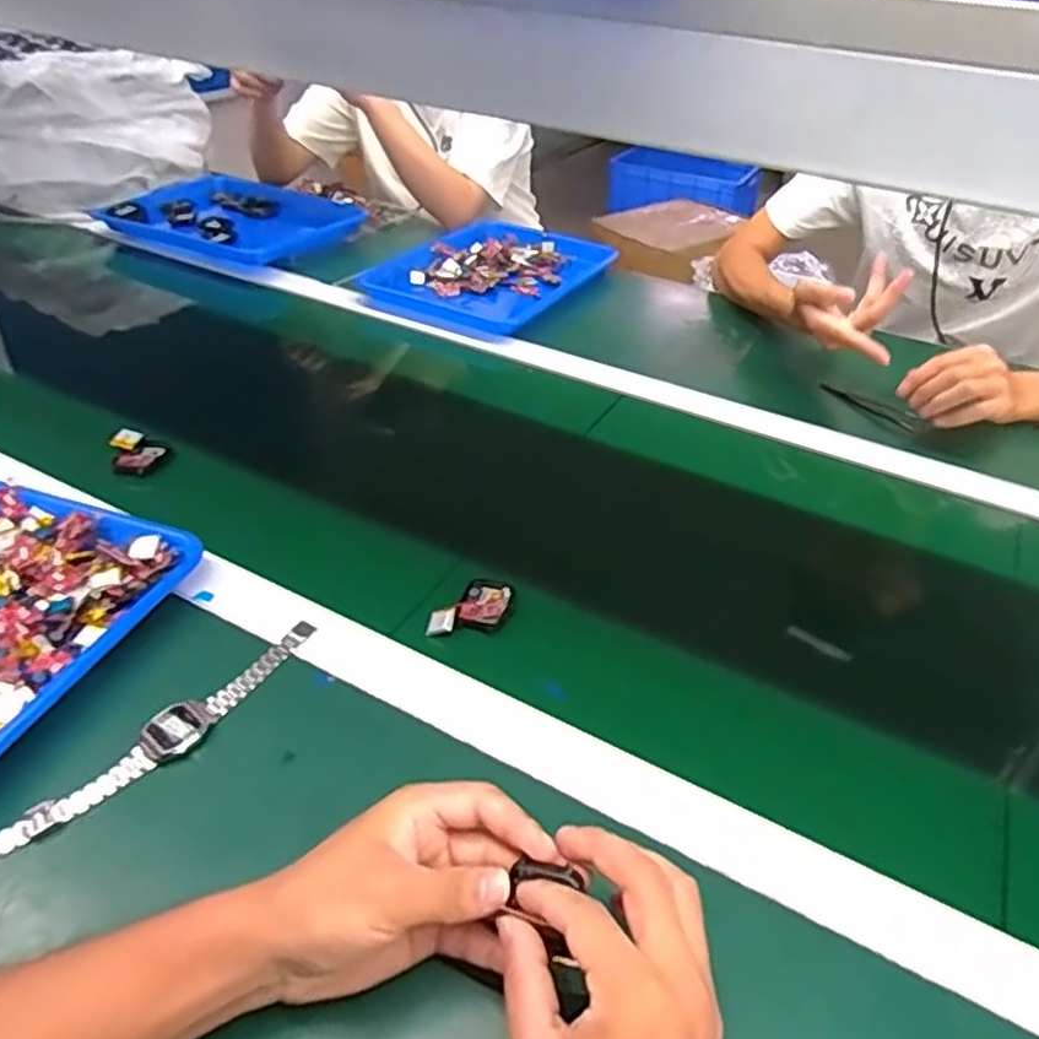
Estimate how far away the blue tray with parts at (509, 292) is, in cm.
107.3
